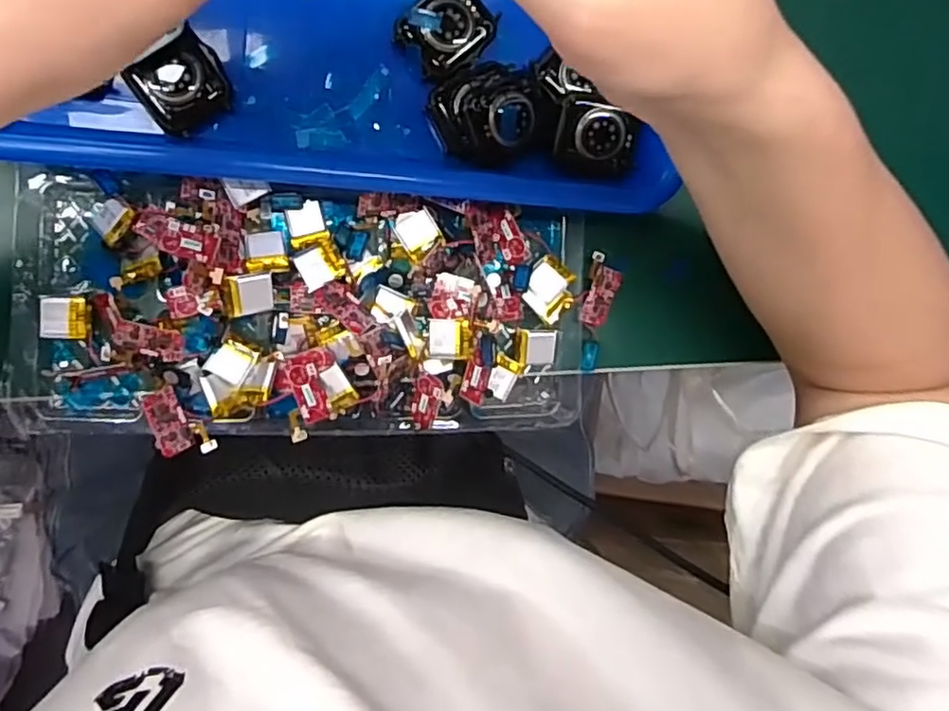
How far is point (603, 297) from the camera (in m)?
0.325
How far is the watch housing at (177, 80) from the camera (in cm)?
28.5
